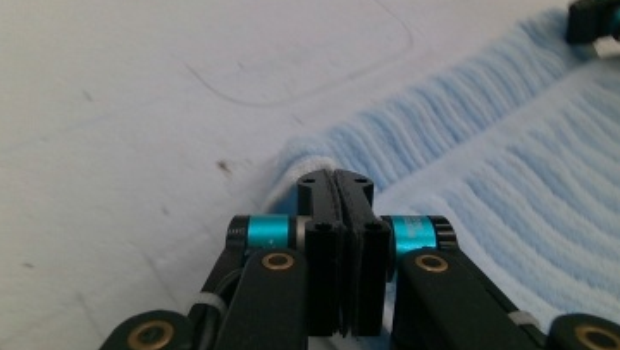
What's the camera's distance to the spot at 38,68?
137 mm.
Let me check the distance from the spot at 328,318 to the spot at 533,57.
242 mm.
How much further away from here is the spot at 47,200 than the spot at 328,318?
28 mm.
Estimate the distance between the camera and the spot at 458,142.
186 mm.
